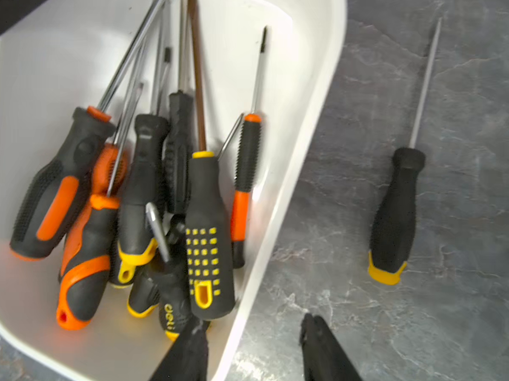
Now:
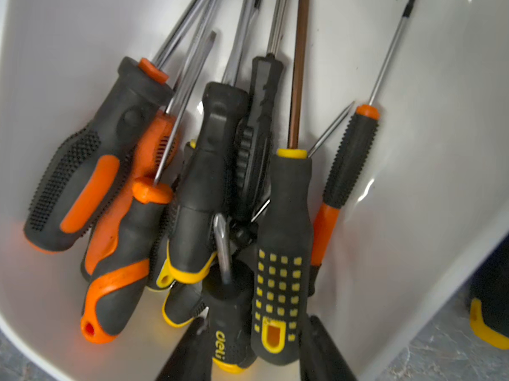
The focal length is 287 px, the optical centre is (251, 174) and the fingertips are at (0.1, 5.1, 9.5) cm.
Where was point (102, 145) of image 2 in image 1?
[64, 169]
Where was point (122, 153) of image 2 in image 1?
[80, 175]
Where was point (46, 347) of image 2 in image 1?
[30, 337]
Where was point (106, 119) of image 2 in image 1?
[65, 151]
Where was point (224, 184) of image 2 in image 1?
[155, 184]
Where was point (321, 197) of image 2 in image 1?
[233, 187]
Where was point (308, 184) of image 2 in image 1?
[217, 176]
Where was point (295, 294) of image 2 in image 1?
[215, 256]
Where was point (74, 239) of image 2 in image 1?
[50, 248]
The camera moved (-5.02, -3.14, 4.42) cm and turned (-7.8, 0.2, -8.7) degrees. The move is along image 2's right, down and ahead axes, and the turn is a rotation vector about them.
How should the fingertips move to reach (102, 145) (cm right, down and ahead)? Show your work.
Match in image 1: (64, 169)
Lens distortion: small
Corrected for the turn = (64, 169) rotated by (7.8, -0.2, 8.7) degrees = (65, 101)
Parallax in y = 101 - 145 = -44 px
Pixels from centre = 101 - 174 = -73 px
Depth = (focal length * move down - pixels from centre * move ahead) / parallax = (287 * (-3.14) - (-73) * 4.42) / (-44) = (-901.18 - (-322.66)) / (-44) = -578.52 / (-44) = 13.1 cm
Right of the camera = (x - centre x) * depth / focal length = (102 - 251) * 13.1 / 287 = -6.8 cm
Down from the camera = (y - centre y) * depth / focal length = (145 - 174) * 13.1 / 287 = -1.3 cm
Offset = (right, down, depth) - fingertips = (-6.8, -1.3, 13.1) - (0.1, 5.1, 9.5) = (-6.9, -6.4, 3.6) cm
If I closed now, would that point be between the fingertips? no
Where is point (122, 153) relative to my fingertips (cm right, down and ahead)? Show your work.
Match in image 1: (80, 175)
Lens distortion: small
Corrected for the turn = (80, 175) rotated by (7.8, -0.2, 8.7) degrees = (81, 109)
Parallax in y = 109 - 153 = -44 px
Pixels from centre = 109 - 174 = -65 px
Depth = (focal length * move down - pixels from centre * move ahead) / parallax = (287 * (-3.14) - (-65) * 4.42) / (-44) = (-901.18 - (-287.3)) / (-44) = -613.88 / (-44) = 14.0 cm
Right of the camera = (x - centre x) * depth / focal length = (122 - 251) * 14.0 / 287 = -6.3 cm
Down from the camera = (y - centre y) * depth / focal length = (153 - 174) * 14.0 / 287 = -1.0 cm
Offset = (right, down, depth) - fingertips = (-6.3, -1.0, 14.0) - (0.1, 5.1, 9.5) = (-6.4, -6.1, 4.5) cm
If I closed now, would that point be between the fingertips? no
